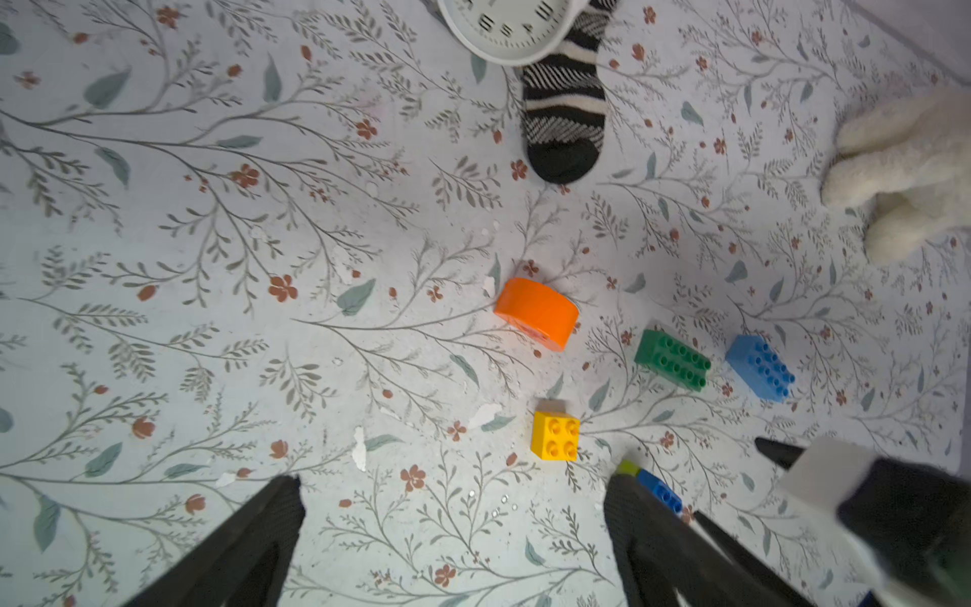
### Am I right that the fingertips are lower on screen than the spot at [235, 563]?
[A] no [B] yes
[A] no

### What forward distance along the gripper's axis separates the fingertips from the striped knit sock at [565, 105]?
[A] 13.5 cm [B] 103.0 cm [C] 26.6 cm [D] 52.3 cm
[C] 26.6 cm

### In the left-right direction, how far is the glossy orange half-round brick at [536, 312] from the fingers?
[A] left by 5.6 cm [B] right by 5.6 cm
[B] right by 5.6 cm

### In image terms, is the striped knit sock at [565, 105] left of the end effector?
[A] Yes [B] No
[B] No

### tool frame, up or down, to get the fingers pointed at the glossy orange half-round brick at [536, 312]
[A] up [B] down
[B] down

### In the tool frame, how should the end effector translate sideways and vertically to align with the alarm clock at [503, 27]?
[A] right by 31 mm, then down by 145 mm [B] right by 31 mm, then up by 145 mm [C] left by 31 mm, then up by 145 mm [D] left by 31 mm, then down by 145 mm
[B] right by 31 mm, then up by 145 mm

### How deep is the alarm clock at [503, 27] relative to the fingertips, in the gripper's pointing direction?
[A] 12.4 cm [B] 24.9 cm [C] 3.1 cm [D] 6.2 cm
[B] 24.9 cm

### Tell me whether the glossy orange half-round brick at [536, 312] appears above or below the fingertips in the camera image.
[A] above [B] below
[A] above

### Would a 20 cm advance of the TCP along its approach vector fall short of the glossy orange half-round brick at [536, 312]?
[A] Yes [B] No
[B] No

